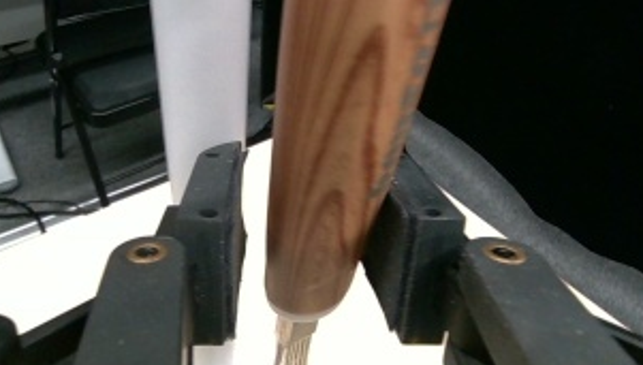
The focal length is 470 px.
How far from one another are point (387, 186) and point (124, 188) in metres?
1.394

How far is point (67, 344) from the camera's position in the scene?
6.7 centimetres

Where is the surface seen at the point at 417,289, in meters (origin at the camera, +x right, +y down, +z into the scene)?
(0.018, 0.020, 0.089)

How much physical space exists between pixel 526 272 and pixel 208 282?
5.3 cm

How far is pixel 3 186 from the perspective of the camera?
4.139ft

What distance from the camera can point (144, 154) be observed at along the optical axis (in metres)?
1.460

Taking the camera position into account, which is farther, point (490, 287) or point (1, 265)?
point (1, 265)

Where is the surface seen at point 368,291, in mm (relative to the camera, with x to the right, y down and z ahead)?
(44, 106, 459)

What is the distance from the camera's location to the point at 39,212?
4.074 feet

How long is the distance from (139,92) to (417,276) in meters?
1.039

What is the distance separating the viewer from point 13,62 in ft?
5.643

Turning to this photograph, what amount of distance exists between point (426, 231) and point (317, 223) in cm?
2.0

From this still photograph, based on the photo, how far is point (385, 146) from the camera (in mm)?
82

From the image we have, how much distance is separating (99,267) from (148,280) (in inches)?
16.44

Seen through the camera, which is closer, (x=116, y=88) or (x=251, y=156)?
(x=251, y=156)

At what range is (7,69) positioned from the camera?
1699 mm

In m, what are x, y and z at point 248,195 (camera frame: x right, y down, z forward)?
(-0.085, 0.015, 0.532)

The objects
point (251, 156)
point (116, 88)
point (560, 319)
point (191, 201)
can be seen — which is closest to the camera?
point (560, 319)

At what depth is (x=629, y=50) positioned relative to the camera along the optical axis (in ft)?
1.919

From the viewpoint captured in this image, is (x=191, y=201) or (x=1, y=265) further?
(x=1, y=265)

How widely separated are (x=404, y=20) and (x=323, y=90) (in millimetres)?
16

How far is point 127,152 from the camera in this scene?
57.41 inches

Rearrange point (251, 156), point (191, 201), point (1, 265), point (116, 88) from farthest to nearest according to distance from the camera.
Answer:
point (116, 88)
point (251, 156)
point (1, 265)
point (191, 201)
